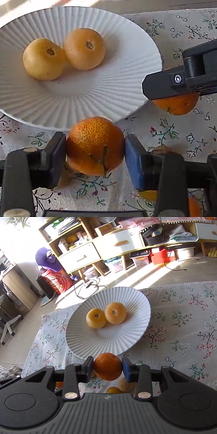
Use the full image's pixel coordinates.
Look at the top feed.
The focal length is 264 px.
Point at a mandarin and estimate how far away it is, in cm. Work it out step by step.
Position in the image: (95, 144)
Opposite edges: (94, 175), (96, 116)
Apparent span = √((96 - 94)² + (175 - 116)²) = 59 px
Actual span ≈ 3.2 cm
Distance from the camera = focal length × actual span / apparent span = 264 × 3.2 / 59 = 14.3 cm
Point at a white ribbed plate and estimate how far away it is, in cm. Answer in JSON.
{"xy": [46, 102], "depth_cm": 26.7}
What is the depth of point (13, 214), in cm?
6.1
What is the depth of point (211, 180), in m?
0.082
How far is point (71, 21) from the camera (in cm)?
35.4
